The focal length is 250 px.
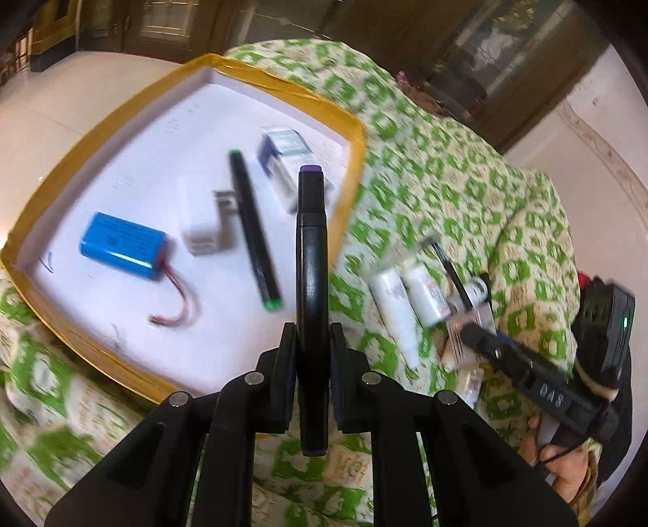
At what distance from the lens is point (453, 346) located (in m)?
0.179

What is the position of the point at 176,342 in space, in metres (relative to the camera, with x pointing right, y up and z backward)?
(-0.089, -0.051, -0.142)

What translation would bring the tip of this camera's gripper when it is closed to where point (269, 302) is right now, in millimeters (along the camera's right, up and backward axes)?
(-29, 10, -38)

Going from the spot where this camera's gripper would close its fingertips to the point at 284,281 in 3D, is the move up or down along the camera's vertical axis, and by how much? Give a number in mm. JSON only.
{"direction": "up", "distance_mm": 22}

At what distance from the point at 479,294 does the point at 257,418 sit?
0.291 meters

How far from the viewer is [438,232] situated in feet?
1.013

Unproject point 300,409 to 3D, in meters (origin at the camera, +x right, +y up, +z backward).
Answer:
(-0.005, -0.067, -0.103)

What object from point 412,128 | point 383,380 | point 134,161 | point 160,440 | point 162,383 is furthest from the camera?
point 412,128

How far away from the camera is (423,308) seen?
0.225m

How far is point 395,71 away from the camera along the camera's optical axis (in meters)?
0.817

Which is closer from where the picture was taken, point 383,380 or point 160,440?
point 160,440

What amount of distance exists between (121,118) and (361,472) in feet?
1.215

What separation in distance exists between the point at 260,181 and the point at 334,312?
133mm

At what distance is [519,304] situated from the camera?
237mm

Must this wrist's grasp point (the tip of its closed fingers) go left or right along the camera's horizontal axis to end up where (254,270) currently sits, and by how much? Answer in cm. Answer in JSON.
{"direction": "left", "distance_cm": 4.1}

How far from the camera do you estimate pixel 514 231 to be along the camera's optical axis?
293 millimetres

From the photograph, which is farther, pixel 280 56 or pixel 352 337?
pixel 280 56

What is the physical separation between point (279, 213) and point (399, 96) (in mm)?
319

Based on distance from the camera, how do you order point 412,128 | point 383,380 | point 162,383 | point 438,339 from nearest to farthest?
1. point 383,380
2. point 162,383
3. point 438,339
4. point 412,128

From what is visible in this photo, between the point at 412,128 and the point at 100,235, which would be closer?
the point at 100,235

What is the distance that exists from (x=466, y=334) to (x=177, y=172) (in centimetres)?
27.4

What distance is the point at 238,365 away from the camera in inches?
6.09

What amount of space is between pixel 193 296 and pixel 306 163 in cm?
13.9

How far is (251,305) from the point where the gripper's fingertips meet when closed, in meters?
0.061

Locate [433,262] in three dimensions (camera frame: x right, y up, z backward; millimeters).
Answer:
(148, 5, -275)

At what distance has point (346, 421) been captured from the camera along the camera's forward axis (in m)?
0.063

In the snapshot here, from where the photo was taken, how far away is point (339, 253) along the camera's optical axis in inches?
8.89
